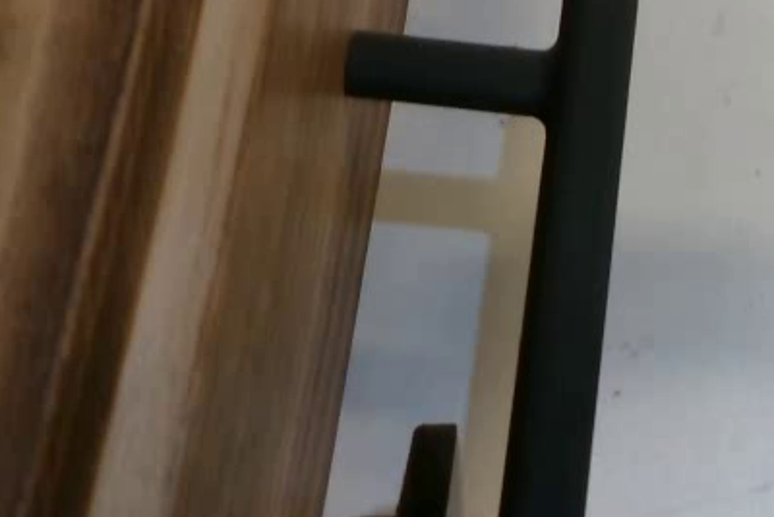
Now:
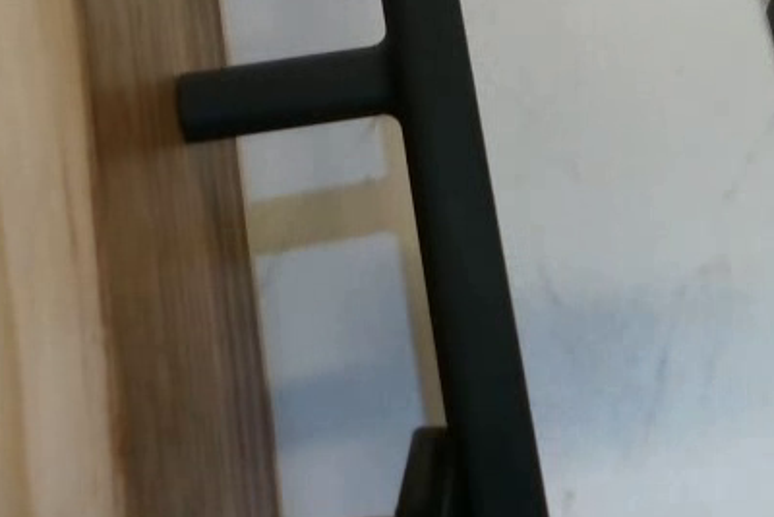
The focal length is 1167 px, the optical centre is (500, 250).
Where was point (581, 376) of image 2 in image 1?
out of view
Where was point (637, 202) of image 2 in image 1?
out of view
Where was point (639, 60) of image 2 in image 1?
out of view
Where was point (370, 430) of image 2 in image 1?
out of view
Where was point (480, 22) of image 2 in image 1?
out of view
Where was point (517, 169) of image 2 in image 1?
out of view
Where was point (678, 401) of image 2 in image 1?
out of view
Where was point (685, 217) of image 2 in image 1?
out of view
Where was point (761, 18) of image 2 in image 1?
out of view
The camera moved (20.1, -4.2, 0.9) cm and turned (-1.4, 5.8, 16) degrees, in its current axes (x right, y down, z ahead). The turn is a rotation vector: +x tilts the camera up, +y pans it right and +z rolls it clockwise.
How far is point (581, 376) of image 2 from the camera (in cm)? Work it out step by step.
In image 1: out of view, so can't triangulate
Estimated depth ≈ 27.0 cm
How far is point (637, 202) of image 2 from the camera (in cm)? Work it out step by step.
In image 1: out of view, so can't triangulate
Estimated depth ≈ 28.0 cm
